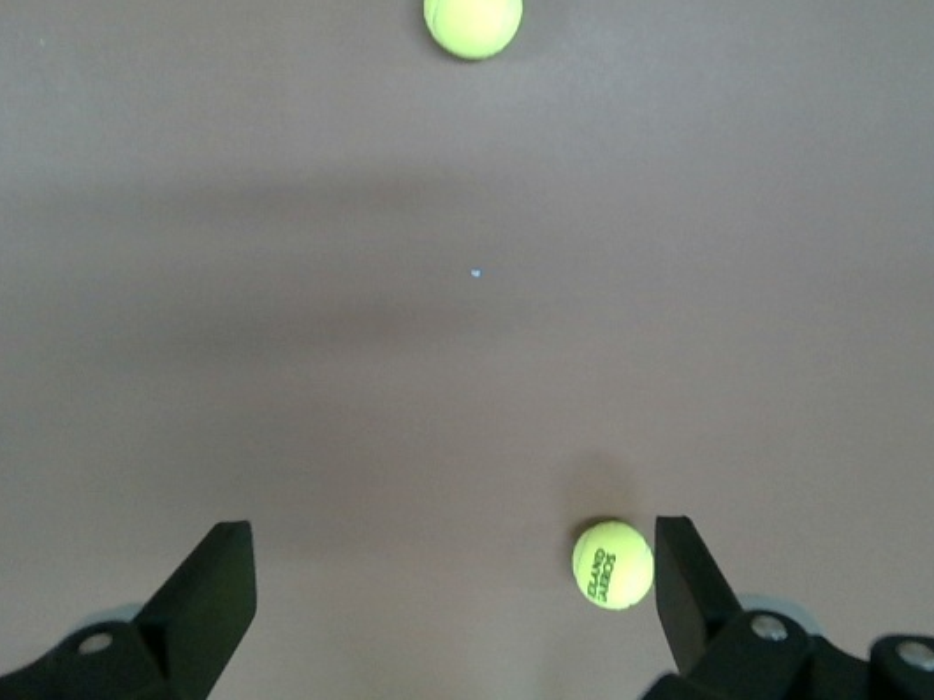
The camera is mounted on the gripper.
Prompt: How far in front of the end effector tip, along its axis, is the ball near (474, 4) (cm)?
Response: 31.4

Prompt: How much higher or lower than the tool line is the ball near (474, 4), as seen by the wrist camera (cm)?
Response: up 20.9

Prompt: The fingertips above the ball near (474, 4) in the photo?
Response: no

